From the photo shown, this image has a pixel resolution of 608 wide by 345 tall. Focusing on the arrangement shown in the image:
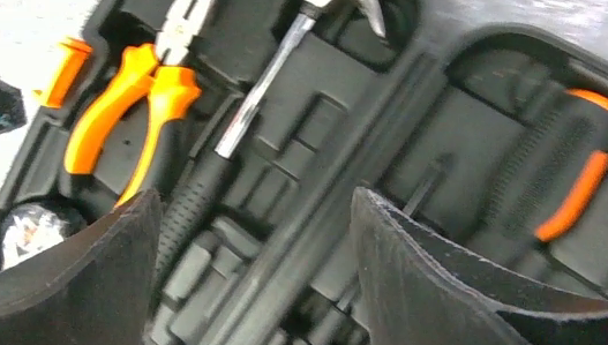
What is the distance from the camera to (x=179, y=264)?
0.780ft

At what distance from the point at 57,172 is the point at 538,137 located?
227mm

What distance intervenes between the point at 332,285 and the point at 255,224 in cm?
4.9

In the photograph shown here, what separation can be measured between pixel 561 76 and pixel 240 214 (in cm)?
15.2

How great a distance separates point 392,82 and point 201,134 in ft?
0.329

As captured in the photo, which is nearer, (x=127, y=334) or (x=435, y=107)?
(x=127, y=334)

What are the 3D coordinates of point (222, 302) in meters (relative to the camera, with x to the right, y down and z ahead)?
(-0.038, 0.059, 0.228)

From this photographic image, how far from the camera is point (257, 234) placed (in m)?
0.241

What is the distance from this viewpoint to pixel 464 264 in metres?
0.093

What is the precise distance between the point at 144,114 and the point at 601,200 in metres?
0.202

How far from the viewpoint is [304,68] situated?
8.74 inches

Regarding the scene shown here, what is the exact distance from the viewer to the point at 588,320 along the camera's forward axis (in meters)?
0.046

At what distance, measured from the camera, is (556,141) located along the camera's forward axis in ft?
0.636

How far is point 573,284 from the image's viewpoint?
0.690 ft

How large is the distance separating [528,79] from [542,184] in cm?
5.2

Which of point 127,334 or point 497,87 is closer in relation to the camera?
point 127,334

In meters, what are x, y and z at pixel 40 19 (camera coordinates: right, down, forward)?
(-0.161, -0.094, 0.286)

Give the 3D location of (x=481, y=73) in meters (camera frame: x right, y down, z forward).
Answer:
(0.077, -0.044, 0.222)

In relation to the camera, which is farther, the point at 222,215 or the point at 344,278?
the point at 222,215

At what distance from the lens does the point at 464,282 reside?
0.083 meters

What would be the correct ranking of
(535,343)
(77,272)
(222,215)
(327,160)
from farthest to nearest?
(222,215) > (327,160) > (77,272) > (535,343)

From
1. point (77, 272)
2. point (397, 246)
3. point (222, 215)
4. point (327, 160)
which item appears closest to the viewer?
point (77, 272)

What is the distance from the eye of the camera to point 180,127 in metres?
0.236
